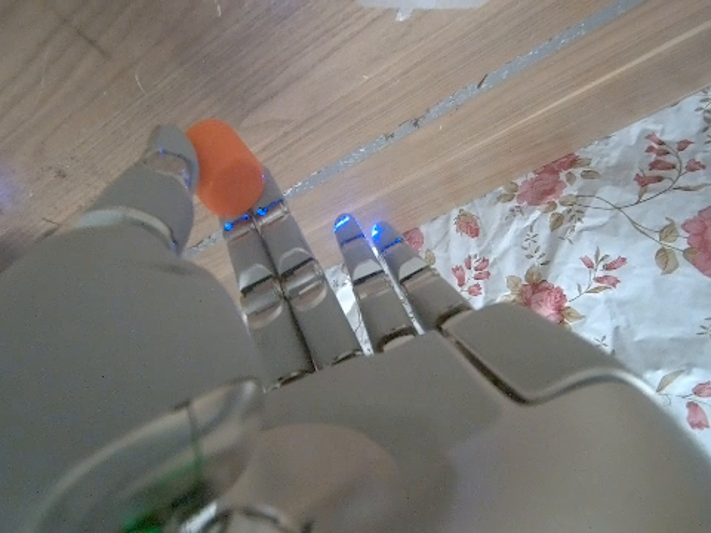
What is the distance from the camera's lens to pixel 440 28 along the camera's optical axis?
0.22m

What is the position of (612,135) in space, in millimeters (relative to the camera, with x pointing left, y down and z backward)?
(-356, -167, -489)

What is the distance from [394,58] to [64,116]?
0.649 ft

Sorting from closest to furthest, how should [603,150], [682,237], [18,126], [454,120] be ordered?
[18,126], [454,120], [682,237], [603,150]

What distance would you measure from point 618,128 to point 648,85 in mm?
90

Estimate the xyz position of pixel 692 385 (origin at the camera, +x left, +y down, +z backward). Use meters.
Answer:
(-0.368, 0.121, -0.385)

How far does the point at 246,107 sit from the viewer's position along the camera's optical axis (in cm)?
21.4

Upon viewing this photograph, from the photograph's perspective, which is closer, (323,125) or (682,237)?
(323,125)

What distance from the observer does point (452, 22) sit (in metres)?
0.22

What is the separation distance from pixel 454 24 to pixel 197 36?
0.16 metres

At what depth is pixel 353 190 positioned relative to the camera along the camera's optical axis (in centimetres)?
36.1

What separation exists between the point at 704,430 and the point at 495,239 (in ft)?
0.94

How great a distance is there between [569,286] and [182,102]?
1.529ft

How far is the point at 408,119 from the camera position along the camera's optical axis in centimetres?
28.8

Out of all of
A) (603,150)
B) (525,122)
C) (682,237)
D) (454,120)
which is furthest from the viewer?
(603,150)

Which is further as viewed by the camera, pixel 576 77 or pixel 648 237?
pixel 648 237

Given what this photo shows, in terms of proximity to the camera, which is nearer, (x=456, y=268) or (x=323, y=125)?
(x=323, y=125)

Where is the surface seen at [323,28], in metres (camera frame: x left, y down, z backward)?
(0.018, -0.122, -0.187)

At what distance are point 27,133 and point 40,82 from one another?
36mm

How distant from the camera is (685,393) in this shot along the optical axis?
1.266 feet

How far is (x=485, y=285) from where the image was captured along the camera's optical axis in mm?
484

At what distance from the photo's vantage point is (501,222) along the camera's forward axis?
0.50 meters

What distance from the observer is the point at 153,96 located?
0.18 m
